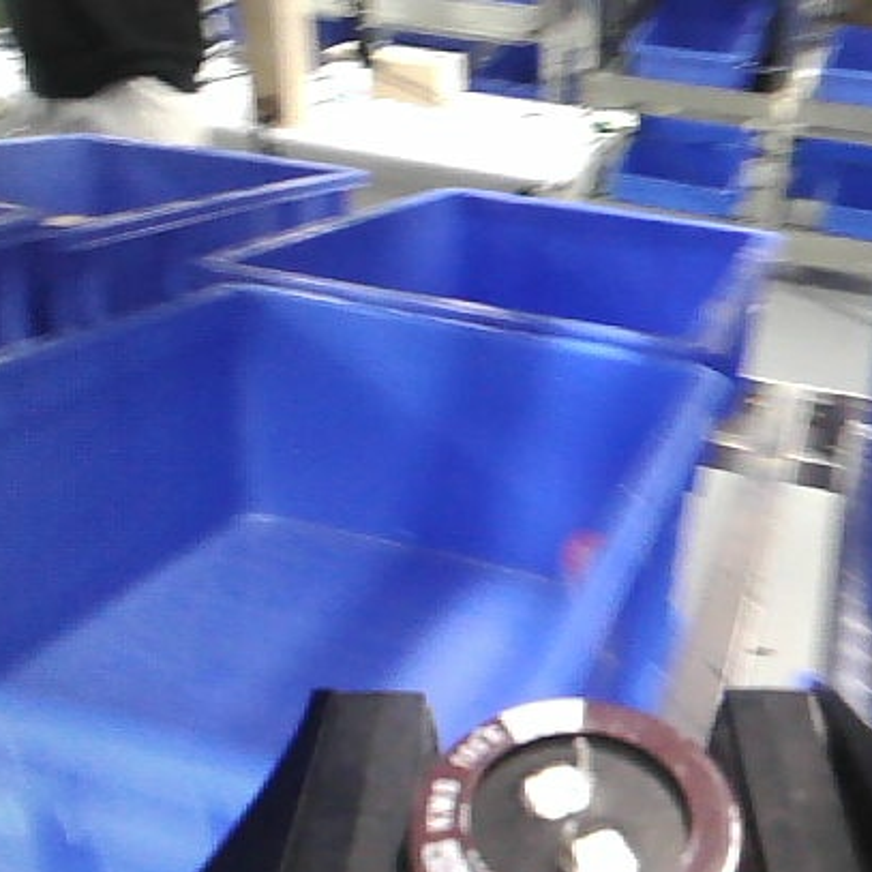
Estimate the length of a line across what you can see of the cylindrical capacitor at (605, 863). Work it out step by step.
Physical span ~ 2.5 cm
Edges: (412, 863), (738, 863)
Span in pixels = 738 - 412 = 326 px
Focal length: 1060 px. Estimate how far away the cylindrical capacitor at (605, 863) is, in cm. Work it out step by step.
Depth = focal length * physical span / span in pixels = 1060 * 2.5 / 326 = 8.1 cm
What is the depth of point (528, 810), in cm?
8.8
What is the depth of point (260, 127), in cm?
177.1
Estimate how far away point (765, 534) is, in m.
0.71
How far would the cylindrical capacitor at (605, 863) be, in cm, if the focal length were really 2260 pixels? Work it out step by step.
Depth = focal length * physical span / span in pixels = 2260 * 2.5 / 326 = 17.3 cm
